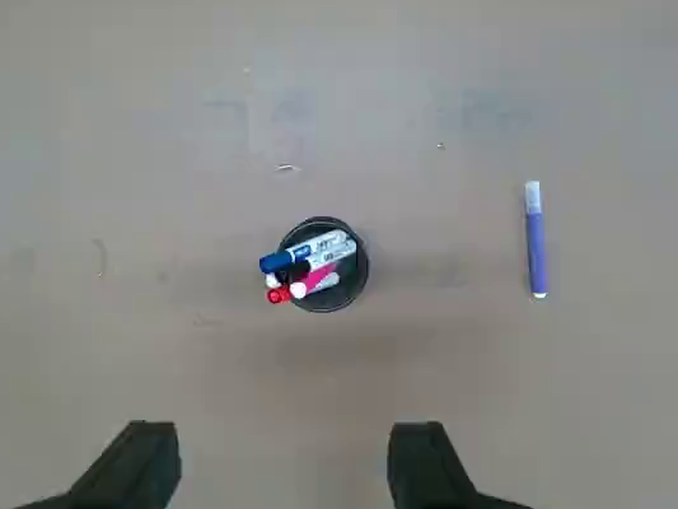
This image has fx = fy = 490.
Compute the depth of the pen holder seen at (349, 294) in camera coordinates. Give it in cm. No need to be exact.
Approximately 56 centimetres.
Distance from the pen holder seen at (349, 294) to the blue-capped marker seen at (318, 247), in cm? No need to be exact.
Approximately 9 centimetres.
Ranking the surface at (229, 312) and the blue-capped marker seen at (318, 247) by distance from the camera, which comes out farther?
The surface at (229, 312).
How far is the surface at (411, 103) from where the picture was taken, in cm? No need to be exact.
Approximately 54 centimetres.
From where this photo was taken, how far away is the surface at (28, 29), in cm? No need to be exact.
Approximately 53 centimetres.
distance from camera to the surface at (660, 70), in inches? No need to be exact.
Approximately 21 inches.
